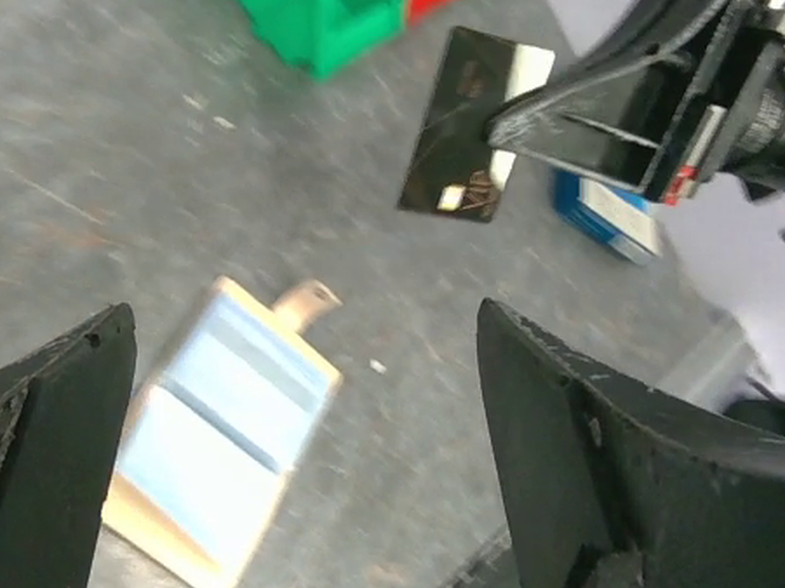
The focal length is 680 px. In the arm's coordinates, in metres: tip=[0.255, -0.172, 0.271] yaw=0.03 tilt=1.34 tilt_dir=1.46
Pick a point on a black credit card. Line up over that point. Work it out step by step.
Black credit card: pixel (455, 180)
Going straight down, the gripper lands at: (50, 453)
Error right in the image: about 0.128 m
Error up in the image: about 0.112 m
Image right, in the arm's axes = (cos(yaw), sin(yaw)) = (cos(0.03), sin(0.03)) = (1.000, 0.030)
Image up, in the arm's axes = (-sin(yaw), cos(yaw)) = (-0.030, 1.000)
Move = error right * image right + error up * image up = 0.128 * (1.000, 0.030) + 0.112 * (-0.030, 1.000) = (0.125, 0.116) m
Target = tip + move = (0.255, -0.172) + (0.125, 0.116) = (0.380, -0.056) m
Distance to move = sqrt(0.125^2 + 0.116^2) = 0.171 m
Lined up before moving (within 0.02 m)? 0.171 >= 0.02, so no
